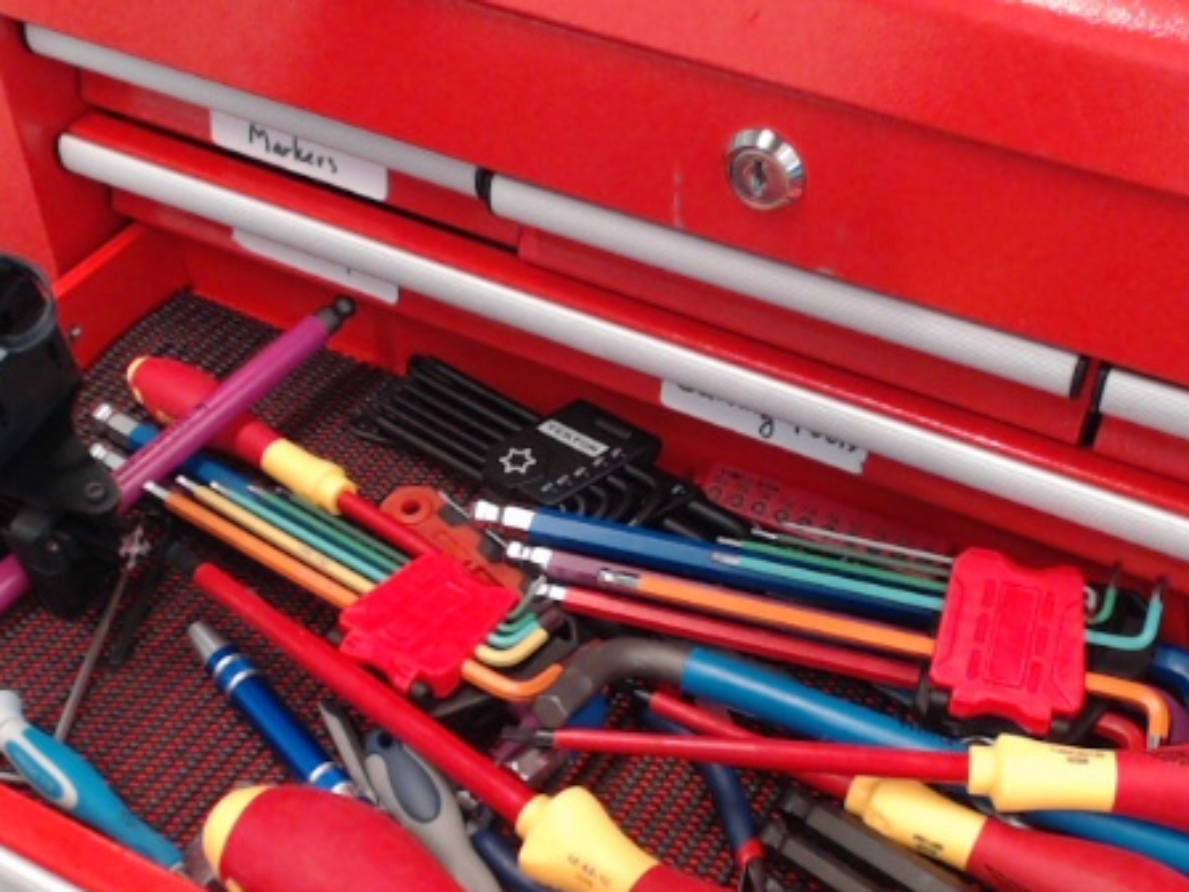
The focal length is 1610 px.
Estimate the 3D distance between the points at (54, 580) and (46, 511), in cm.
2.4
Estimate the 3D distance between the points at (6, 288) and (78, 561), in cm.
8.4
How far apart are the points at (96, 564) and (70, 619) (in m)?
0.019
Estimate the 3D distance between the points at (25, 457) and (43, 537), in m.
0.023
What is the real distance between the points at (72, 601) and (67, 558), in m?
0.021
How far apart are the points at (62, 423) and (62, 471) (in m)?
0.019
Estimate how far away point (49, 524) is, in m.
0.468
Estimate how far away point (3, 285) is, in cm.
44.3
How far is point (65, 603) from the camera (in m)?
0.494
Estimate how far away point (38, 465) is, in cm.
46.2
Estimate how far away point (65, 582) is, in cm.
48.1
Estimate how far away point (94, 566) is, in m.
0.504
